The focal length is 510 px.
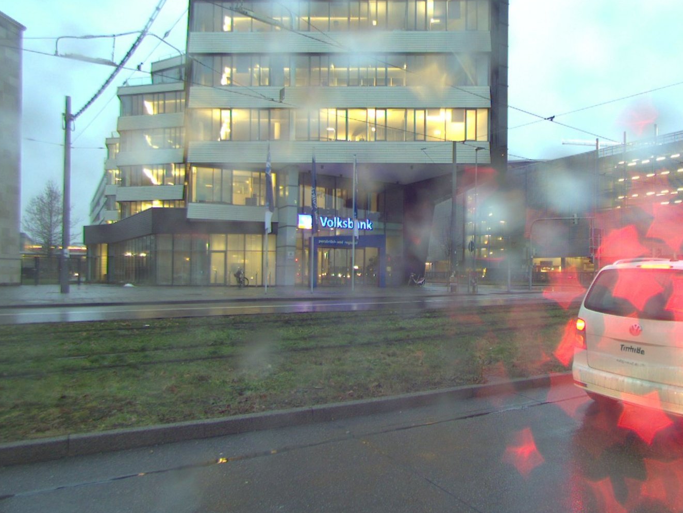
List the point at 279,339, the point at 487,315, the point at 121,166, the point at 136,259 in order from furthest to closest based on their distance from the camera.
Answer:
the point at 121,166
the point at 136,259
the point at 487,315
the point at 279,339

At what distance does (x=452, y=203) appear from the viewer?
30.8 m

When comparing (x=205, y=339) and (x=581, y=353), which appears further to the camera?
(x=205, y=339)

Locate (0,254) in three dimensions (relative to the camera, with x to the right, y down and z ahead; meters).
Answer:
(-20.17, -0.08, 31.57)

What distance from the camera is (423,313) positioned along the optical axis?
1466 centimetres

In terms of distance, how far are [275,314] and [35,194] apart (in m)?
73.2

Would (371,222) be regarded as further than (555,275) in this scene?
No

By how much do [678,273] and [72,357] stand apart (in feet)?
25.7

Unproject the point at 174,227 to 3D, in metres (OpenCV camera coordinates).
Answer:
(-12.35, -2.03, 38.61)

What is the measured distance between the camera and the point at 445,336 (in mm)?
9922

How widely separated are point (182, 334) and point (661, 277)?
8335mm

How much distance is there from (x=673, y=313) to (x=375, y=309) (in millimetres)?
12142

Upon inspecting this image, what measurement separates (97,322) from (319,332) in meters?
5.55

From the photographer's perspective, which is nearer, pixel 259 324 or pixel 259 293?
pixel 259 324

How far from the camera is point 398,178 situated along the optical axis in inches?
1654

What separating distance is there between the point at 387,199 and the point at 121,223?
79.2ft

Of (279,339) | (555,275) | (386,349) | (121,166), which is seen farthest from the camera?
(555,275)

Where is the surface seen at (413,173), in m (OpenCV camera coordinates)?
(5.70, -6.25, 39.85)

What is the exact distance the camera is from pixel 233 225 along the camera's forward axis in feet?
126

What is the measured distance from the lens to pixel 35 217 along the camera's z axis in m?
75.6

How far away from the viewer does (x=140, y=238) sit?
42402 millimetres

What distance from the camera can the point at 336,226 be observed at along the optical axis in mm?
43735

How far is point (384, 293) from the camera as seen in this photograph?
80.8 ft
